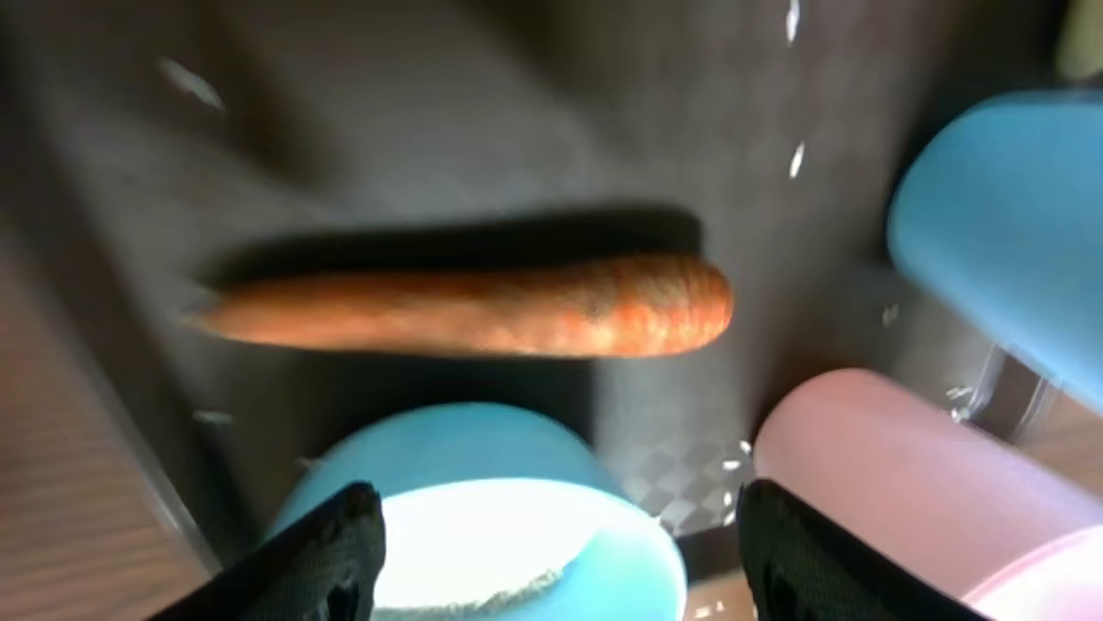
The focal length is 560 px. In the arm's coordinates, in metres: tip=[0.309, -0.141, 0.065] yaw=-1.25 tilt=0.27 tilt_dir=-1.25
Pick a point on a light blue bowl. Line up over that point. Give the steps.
Light blue bowl: pixel (445, 447)
Going straight down, the gripper lands at: (486, 326)
Error right in the image: about -0.015 m
Error up in the image: about -0.013 m
Image right, in the arm's axes = (cos(yaw), sin(yaw)) = (cos(-1.25), sin(-1.25)) = (0.315, -0.949)
Image up, in the arm's axes = (-sin(yaw), cos(yaw)) = (0.949, 0.315)
Move = error right * image right + error up * image up = -0.015 * (0.315, -0.949) + (-0.013) * (0.949, 0.315) = (-0.017, 0.010) m
New position = tip + move = (0.309, -0.141) + (-0.017, 0.010) = (0.292, -0.131) m
Length of the move = sqrt((-0.017)^2 + 0.010^2) = 0.01972 m
Lined up before moving (within 0.02 m)? 0.01972 < 0.02, so yes
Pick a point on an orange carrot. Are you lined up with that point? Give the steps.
Orange carrot: pixel (641, 304)
Going straight down, the gripper lands at: (486, 326)
Error right in the image: about 0.034 m
Error up in the image: about 0.016 m
Image right, in the arm's axes = (cos(yaw), sin(yaw)) = (cos(-1.25), sin(-1.25)) = (0.315, -0.949)
Image up, in the arm's axes = (-sin(yaw), cos(yaw)) = (0.949, 0.315)
Move = error right * image right + error up * image up = 0.034 * (0.315, -0.949) + 0.016 * (0.949, 0.315) = (0.026, -0.027) m
New position = tip + move = (0.309, -0.141) + (0.026, -0.027) = (0.335, -0.168) m
Length of the move = sqrt(0.026^2 + (-0.027)^2) = 0.037 m
Lined up (within 0.02 m)? 0.037 >= 0.02, so no
